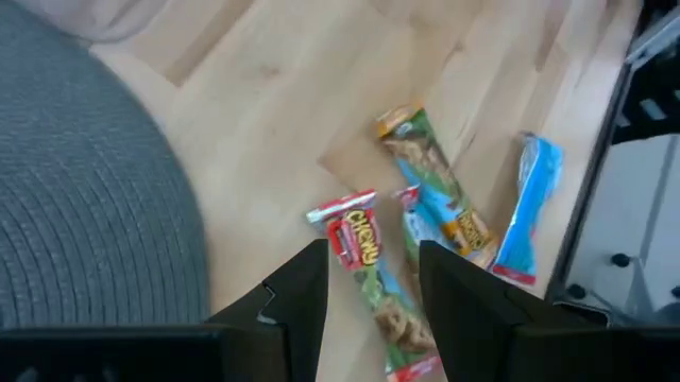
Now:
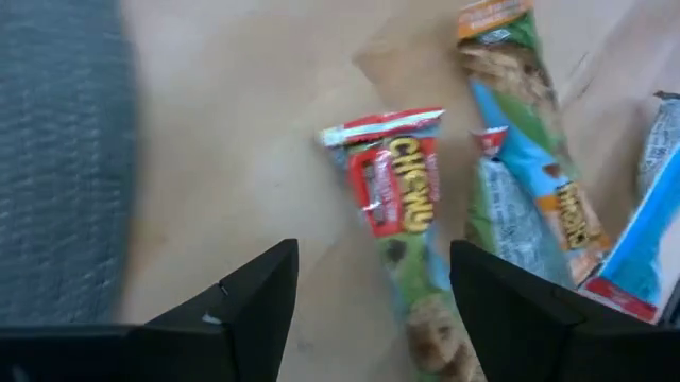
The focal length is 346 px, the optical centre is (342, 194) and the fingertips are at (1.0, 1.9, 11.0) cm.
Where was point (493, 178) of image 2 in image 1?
[412, 222]
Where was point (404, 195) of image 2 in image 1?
[361, 244]
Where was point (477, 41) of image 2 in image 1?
[392, 135]
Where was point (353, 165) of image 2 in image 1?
[329, 230]
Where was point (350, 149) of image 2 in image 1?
[325, 221]
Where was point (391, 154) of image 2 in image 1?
[350, 221]
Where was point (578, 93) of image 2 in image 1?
[467, 144]
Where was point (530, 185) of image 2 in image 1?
[441, 216]
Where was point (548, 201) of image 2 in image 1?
[453, 224]
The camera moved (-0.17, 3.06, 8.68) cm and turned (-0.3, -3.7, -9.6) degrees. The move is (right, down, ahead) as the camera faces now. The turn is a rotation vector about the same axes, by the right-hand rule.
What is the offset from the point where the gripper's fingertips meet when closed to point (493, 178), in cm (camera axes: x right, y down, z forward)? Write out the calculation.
Match in image 1: (412, 222)
Lens distortion: small
Corrected for the turn = (412, 222) rotated by (0.3, 3.7, 9.6) degrees = (430, 234)
Shift in x = 430 - 493 = -63 px
Pixels from centre = 430 - 342 = 88 px
Depth = (focal length · move right - pixels from centre · move ahead) / shift = (346 · (-0.17) - 88 · 8.68) / (-63) = (-58.82 - 763.84) / (-63) = -822.66 / (-63) = 13.1 cm
Right of the camera = (x - centre x) · depth / focal length = (493 - 342) · 13.1 / 346 = 5.7 cm
Down from the camera = (y - centre y) · depth / focal length = (178 - 194) · 13.1 / 346 = -0.6 cm
From the fingertips = (right, down, depth) - fingertips = (5.7, -0.6, 13.1) - (1.0, 1.9, 11.0) = (4.7, -2.5, 2.1) cm
Is that point where the fingertips would close? no
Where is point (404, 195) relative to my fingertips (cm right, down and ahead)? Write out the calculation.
Match in image 1: (361, 244)
Lens distortion: small
Corrected for the turn = (361, 244) rotated by (0.3, 3.7, 9.6) degrees = (375, 247)
Shift in y = 247 - 195 = 52 px
Pixels from centre = 247 - 194 = 53 px
Depth = (focal length · move down - pixels from centre · move ahead) / shift = (346 · 3.06 - 53 · 8.68) / 52 = (1058.76 - 460.04) / 52 = 598.72 / 52 = 11.5 cm
Right of the camera = (x - centre x) · depth / focal length = (404 - 342) · 11.5 / 346 = 2.1 cm
Down from the camera = (y - centre y) · depth / focal length = (195 - 194) · 11.5 / 346 = 0.0 cm
From the fingertips = (right, down, depth) - fingertips = (2.1, 0.0, 11.5) - (1.0, 1.9, 11.0) = (1.1, -1.9, 0.5) cm
Is that point where the fingertips would close? maybe
